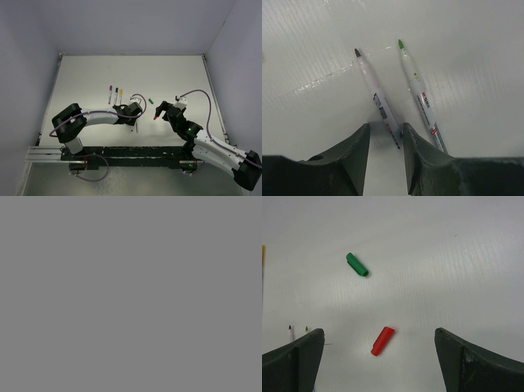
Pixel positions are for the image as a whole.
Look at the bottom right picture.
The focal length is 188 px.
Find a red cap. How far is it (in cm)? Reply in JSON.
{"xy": [383, 340], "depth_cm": 23.6}
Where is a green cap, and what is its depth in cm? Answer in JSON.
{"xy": [357, 264], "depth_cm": 26.3}
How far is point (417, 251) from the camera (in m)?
0.24
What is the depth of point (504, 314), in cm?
20.0
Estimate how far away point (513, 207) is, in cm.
20.9
